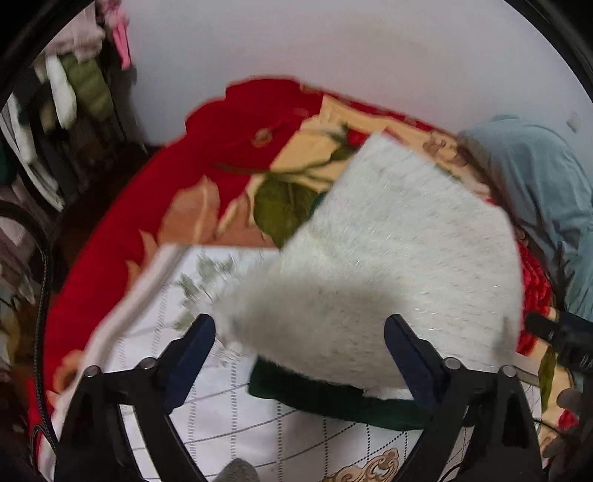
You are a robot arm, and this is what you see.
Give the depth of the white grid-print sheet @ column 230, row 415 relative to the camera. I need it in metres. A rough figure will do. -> 0.23
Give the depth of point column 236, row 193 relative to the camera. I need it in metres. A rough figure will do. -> 0.41
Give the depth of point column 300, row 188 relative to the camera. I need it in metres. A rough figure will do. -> 0.43
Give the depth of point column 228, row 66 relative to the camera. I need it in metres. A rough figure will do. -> 0.66
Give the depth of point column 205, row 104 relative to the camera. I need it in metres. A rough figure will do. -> 0.57
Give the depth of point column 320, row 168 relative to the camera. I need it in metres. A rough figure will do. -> 0.46
